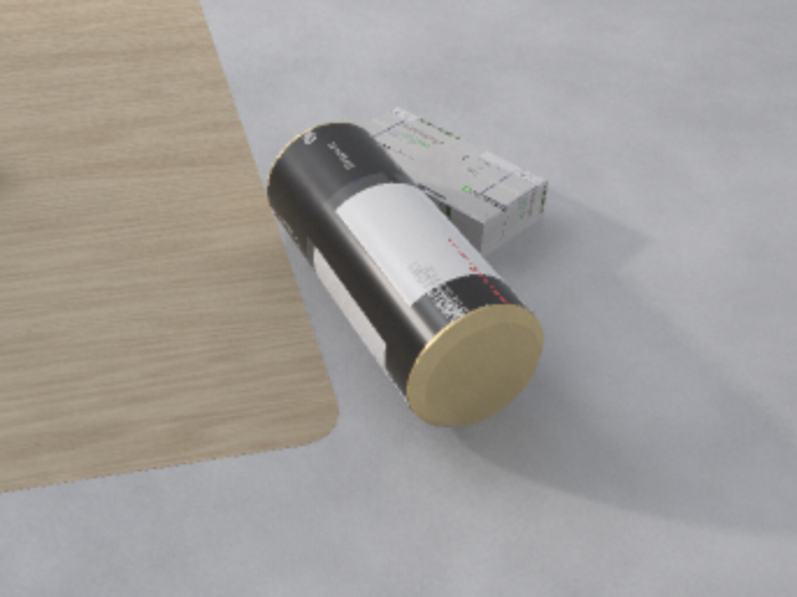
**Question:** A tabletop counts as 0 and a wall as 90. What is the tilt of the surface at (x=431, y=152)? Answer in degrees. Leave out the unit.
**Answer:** 0

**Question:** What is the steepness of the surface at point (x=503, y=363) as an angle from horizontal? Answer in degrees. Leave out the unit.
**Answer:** 90

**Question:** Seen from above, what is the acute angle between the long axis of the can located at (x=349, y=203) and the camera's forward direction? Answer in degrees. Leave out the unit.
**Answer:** 31

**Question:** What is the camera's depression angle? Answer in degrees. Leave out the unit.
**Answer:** 40

